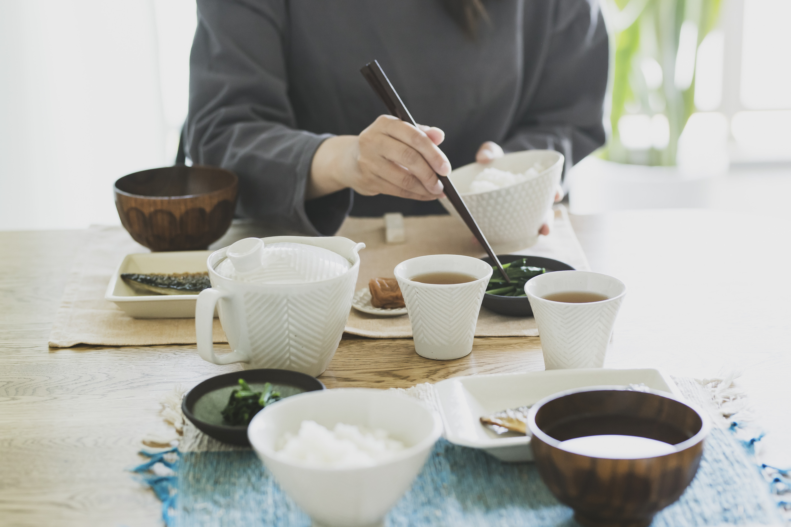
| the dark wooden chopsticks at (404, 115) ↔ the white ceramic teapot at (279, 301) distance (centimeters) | 26 |
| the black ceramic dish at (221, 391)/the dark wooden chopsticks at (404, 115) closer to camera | black ceramic dish |
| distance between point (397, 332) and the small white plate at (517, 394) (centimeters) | 17 |
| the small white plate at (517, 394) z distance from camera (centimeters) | 78 |
